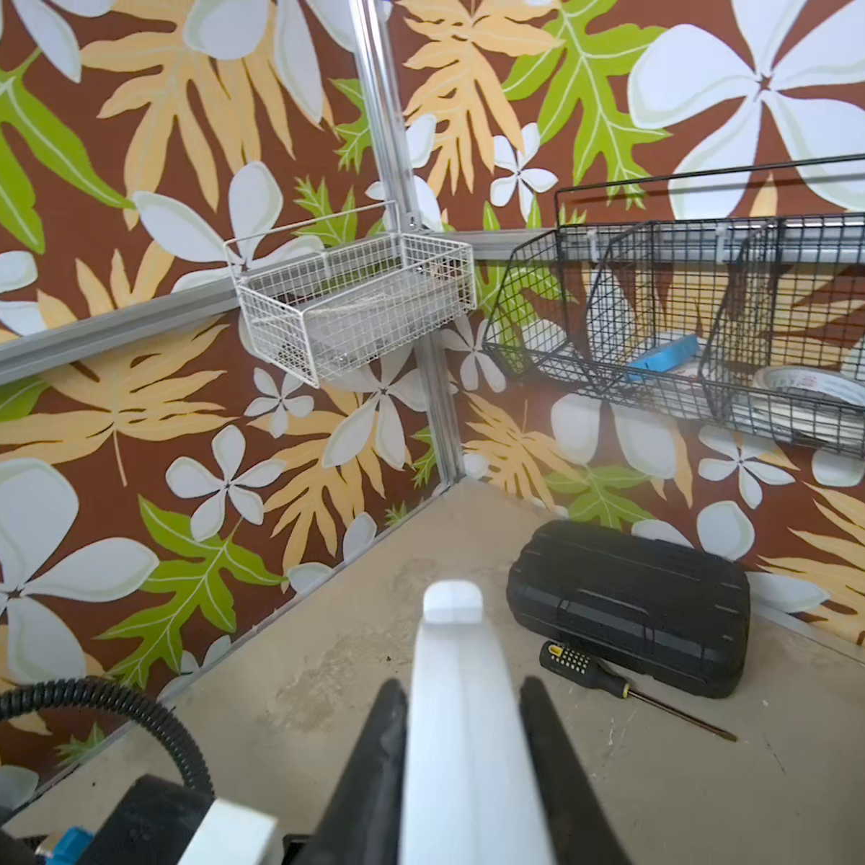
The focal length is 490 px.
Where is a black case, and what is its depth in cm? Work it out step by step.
Location: (644, 602)
Edges: (610, 662), (657, 541)
Apparent size = √((657 − 610)² + (662 − 541)²) = 130 px
Physical size ≈ 14.1 cm
Depth = focal length × physical size / apparent size = 490 × 14.1 / 130 = 53.1 cm
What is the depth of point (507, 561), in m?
0.696
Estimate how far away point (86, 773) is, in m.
0.538
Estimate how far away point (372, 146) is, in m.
0.687
